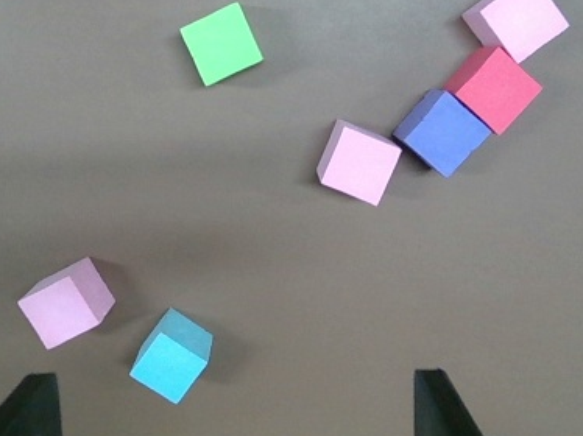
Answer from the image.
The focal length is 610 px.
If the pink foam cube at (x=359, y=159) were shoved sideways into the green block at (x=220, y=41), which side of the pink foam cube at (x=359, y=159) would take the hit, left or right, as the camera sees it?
left
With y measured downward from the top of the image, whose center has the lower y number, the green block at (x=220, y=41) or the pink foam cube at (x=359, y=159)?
the green block
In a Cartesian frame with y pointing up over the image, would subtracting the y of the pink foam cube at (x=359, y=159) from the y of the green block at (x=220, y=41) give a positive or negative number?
positive
